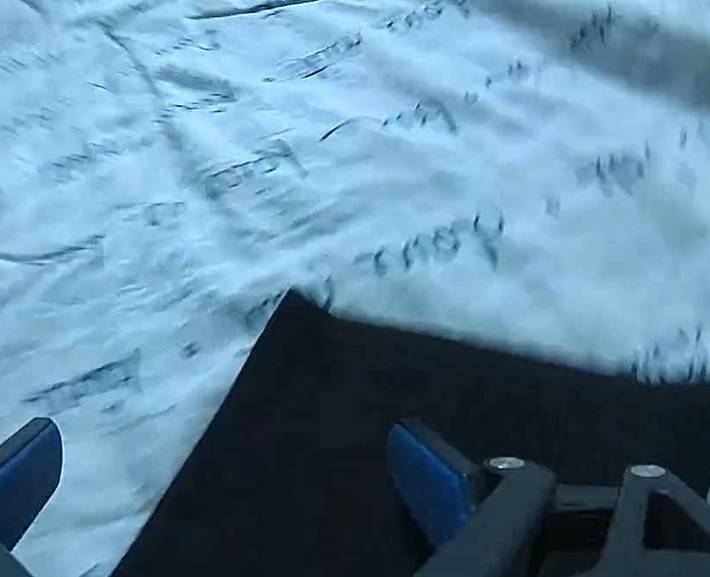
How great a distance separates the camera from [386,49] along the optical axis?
0.29 m

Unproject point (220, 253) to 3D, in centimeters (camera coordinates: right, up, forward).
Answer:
(-5.0, 1.3, 23.8)

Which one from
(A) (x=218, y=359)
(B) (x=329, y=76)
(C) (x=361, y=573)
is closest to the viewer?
(C) (x=361, y=573)

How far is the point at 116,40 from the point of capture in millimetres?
367

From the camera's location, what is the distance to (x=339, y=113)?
0.895ft

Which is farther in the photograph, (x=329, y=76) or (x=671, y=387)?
(x=329, y=76)

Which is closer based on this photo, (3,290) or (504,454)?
(504,454)

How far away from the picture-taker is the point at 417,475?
0.405 ft

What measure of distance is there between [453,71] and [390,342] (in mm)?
137

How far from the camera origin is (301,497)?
0.16 meters

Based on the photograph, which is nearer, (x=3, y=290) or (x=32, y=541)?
(x=32, y=541)

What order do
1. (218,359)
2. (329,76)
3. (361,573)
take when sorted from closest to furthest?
(361,573) < (218,359) < (329,76)

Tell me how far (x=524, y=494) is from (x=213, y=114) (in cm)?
24.8

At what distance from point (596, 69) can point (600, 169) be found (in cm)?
6.1

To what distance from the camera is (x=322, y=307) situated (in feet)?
0.70

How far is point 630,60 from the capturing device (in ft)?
0.84

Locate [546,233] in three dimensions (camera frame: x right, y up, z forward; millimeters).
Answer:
(65, 18, 213)

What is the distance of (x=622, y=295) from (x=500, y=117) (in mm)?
93

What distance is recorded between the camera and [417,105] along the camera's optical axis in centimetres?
26.5

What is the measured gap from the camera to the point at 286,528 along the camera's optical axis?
0.504ft

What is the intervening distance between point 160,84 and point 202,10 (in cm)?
7.4

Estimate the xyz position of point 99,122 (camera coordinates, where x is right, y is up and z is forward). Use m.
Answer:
(-0.131, 0.088, 0.314)

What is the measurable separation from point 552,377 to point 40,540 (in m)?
0.16
